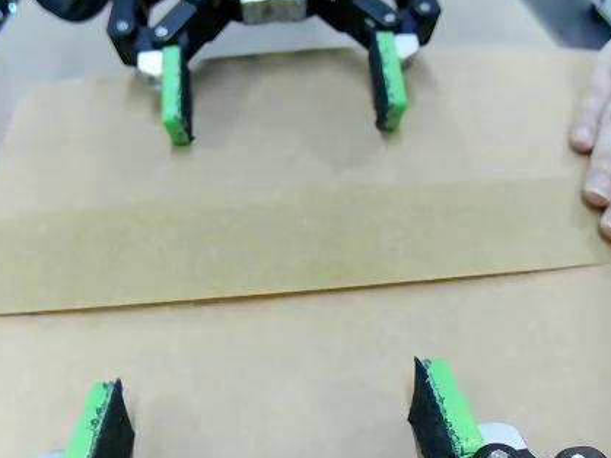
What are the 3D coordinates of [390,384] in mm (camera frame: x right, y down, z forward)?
(25, 44, 146)

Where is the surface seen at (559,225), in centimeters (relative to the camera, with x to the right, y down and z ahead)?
(9.6, -0.2, 18.5)

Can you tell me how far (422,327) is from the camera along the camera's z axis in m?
0.16

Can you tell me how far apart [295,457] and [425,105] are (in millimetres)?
160

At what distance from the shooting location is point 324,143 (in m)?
0.21

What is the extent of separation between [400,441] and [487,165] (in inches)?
4.59

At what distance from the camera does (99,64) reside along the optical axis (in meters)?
0.46

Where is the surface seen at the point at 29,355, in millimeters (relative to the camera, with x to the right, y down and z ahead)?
(-87, 40, 149)

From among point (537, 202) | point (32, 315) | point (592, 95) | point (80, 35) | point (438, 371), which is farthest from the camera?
point (80, 35)

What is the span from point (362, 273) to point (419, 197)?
4.1 centimetres

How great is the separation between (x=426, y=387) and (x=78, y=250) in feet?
0.41

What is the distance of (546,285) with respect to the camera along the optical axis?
0.17 meters

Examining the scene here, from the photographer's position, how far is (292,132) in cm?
21.5

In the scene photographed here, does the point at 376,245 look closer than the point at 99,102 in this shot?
Yes

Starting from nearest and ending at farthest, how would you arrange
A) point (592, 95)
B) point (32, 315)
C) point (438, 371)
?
point (438, 371), point (32, 315), point (592, 95)

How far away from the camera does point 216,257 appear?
6.86 inches

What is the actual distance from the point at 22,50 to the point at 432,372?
544mm

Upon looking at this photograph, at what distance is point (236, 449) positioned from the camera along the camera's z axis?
5.22 inches

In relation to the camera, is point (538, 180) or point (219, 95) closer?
point (538, 180)

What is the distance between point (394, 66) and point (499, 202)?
0.236 ft

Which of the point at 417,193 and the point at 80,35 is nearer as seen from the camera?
the point at 417,193

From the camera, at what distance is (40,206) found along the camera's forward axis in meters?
0.19

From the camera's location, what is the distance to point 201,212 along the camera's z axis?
187 millimetres
